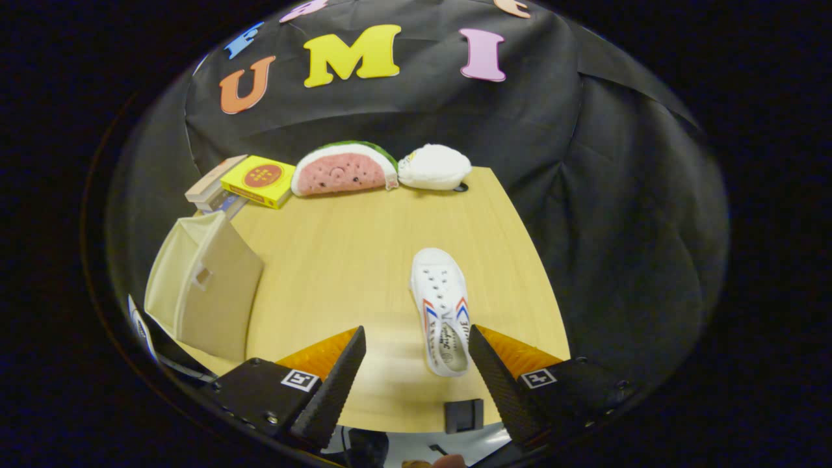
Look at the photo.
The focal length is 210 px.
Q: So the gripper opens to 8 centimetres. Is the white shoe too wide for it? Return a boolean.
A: false
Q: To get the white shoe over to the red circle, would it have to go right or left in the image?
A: left
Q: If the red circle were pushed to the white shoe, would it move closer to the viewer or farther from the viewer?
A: closer
